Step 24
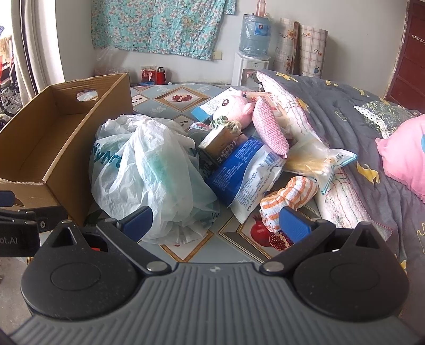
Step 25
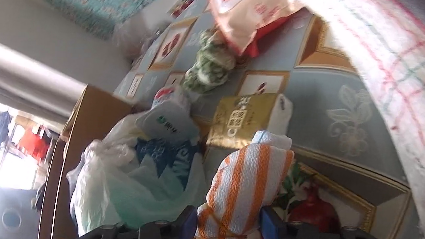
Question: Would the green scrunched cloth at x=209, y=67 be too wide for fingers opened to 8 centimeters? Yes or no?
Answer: no

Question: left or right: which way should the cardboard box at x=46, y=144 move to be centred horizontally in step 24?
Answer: right

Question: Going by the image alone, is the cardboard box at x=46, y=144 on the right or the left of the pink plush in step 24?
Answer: left

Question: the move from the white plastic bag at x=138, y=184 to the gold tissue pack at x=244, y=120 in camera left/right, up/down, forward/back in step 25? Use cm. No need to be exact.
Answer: 11 centimeters to the right, 6 centimeters up, 3 centimeters back

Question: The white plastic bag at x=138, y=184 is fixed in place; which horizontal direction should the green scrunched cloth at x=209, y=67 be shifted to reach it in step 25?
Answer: left

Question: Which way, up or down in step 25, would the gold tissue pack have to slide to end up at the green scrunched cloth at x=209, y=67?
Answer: up

